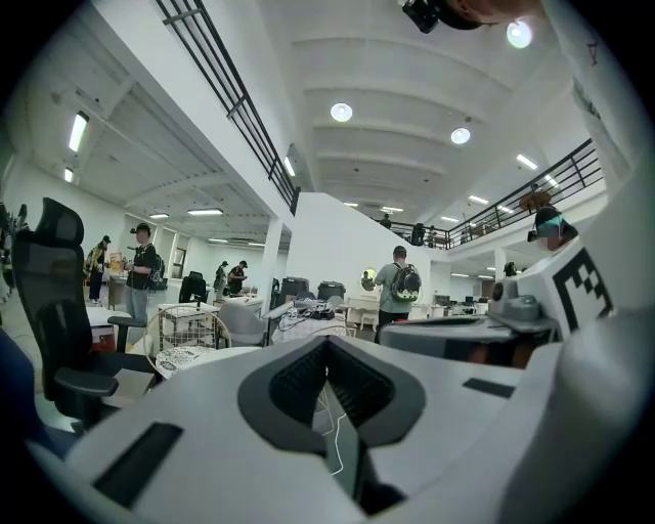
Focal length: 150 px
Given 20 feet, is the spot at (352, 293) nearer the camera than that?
yes

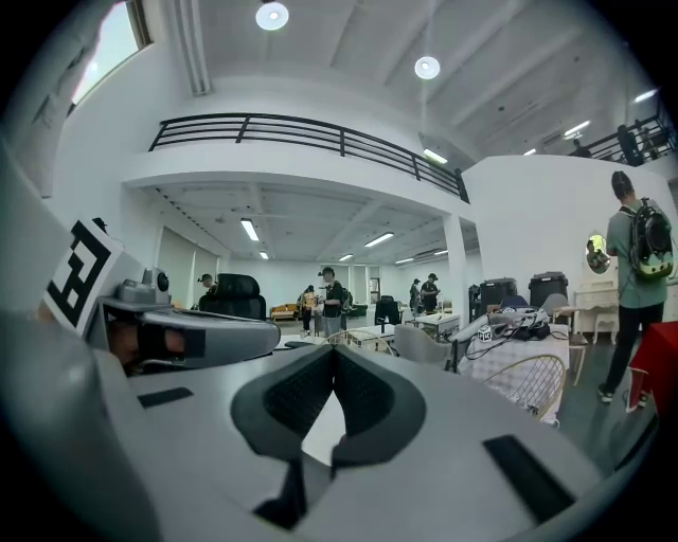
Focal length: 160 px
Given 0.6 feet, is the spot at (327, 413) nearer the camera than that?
no

